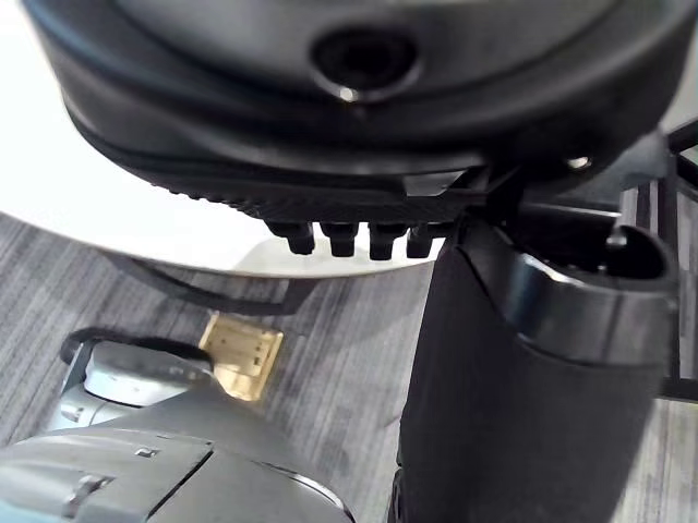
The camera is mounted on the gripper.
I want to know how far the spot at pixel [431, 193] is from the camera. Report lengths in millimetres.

About 61 mm from the camera.

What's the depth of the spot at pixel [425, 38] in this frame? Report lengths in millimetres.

The spot at pixel [425, 38] sits about 39 mm away.

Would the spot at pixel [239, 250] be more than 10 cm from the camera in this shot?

Yes

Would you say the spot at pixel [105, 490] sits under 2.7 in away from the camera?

No

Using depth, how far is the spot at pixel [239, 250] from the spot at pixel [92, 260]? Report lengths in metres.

0.549 m or so.

